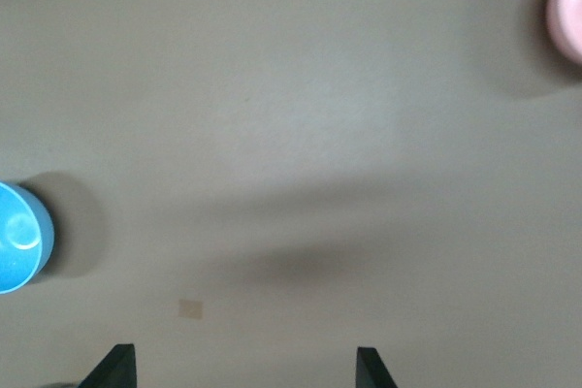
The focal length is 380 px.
### Find the gripper displacement, left-right and up-down in the camera view, that aligns it with the blue bowl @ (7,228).
A) right 32.2 cm, then up 1.1 cm
B) left 32.2 cm, then up 1.1 cm
B

### How far forward must the end effector still travel before its fingertips draw level with the blue bowl?
A) 15.0 cm
B) 31.0 cm
B

